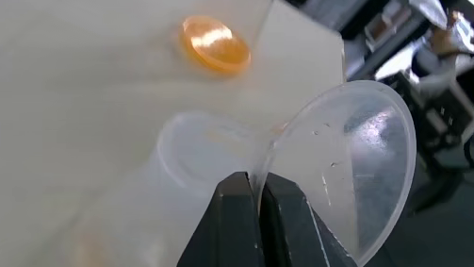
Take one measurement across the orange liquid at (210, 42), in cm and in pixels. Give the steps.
Actual size ~ 9.5 cm
Edge pixels: (182, 22), (245, 67)
Size in pixels = sqrt((245 - 182)**2 + (67 - 22)**2) = 77 px
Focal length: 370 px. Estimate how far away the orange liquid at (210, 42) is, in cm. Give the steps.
Depth = focal length * actual size / size in pixels = 370 * 9.5 / 77 = 45.6 cm
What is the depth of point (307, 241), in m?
0.066
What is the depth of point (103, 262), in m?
0.253
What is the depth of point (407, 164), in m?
0.140
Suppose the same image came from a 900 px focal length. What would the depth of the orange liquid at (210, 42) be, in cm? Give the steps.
Depth = focal length * actual size / size in pixels = 900 * 9.5 / 77 = 111.0 cm
